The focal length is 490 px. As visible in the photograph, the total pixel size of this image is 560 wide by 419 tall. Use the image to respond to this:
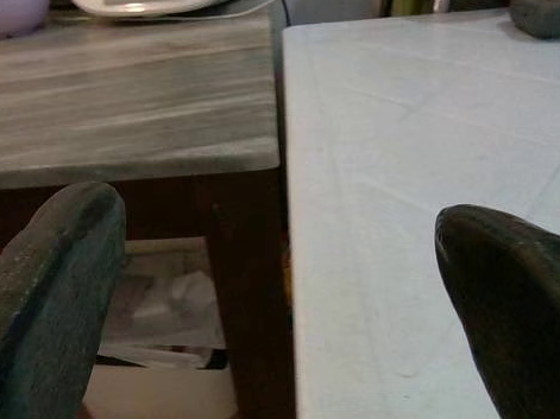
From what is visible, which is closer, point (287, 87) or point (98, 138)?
point (98, 138)

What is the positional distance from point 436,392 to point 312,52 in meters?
0.40

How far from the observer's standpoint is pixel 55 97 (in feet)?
1.43

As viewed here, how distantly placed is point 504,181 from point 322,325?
5.73 inches

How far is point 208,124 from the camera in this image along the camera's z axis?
14.17 inches

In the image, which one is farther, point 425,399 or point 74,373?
point 425,399

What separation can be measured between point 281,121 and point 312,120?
0.03 meters

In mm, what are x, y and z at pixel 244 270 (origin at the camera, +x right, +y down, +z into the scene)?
(-31, 50, 409)

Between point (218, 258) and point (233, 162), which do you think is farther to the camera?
point (218, 258)

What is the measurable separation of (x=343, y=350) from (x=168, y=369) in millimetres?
693

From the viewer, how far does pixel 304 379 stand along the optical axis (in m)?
0.17

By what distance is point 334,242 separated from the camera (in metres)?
0.24

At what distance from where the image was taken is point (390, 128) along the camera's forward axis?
0.34m

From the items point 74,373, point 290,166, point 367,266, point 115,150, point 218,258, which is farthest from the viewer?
point 218,258

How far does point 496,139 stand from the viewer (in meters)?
0.31

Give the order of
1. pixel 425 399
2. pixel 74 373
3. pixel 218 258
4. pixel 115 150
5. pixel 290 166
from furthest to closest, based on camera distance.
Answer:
pixel 218 258 > pixel 115 150 > pixel 290 166 > pixel 425 399 > pixel 74 373

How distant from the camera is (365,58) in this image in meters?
0.47

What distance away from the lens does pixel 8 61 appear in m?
0.56

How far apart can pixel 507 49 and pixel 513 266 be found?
449mm

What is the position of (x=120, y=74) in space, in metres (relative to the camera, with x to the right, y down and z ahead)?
(-0.164, -0.139, 0.477)

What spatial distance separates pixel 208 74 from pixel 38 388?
0.42 m

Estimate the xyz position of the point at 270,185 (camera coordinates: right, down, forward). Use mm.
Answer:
(-7, -17, 341)

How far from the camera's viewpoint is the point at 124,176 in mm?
330
